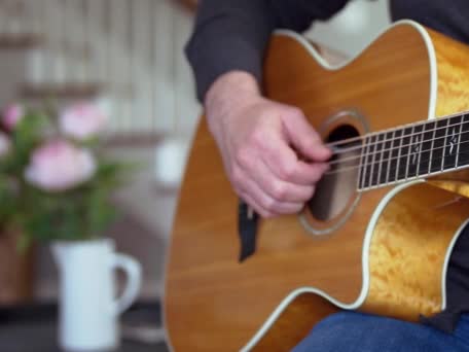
### Which is more close to camera, the pink flower at (60,166) or the guitar soundhole?
The guitar soundhole

### So how far away from us is the spot at (280,151) in this picture? Round it.
Around 1.3 m

### Figure out the depth difference between the spot at (20,119) and the closer spot at (426,245)
Round it.
Around 0.9 m

### depth of the spot at (241,5)
Round it.
Around 1.5 m

